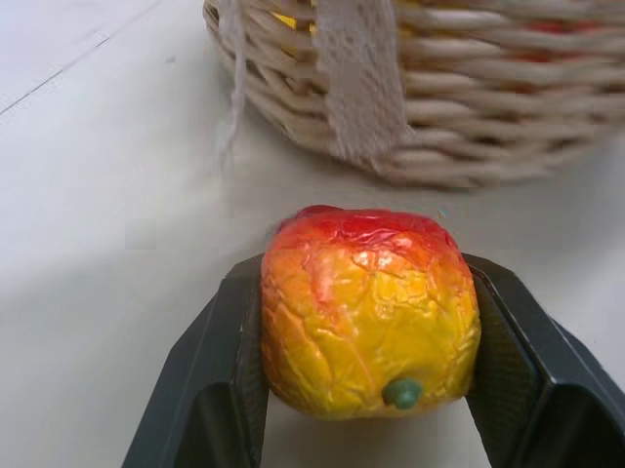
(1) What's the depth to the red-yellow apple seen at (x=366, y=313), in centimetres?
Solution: Approx. 6.4 cm.
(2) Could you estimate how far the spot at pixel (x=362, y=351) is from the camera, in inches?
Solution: Approx. 2.5 in.
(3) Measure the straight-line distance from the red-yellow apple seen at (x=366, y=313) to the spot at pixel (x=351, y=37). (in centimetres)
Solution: Approx. 6.6 cm.
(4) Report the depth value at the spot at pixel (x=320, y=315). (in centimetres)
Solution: Approx. 6.5 cm.
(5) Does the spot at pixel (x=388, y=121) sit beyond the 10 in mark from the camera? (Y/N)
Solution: N.
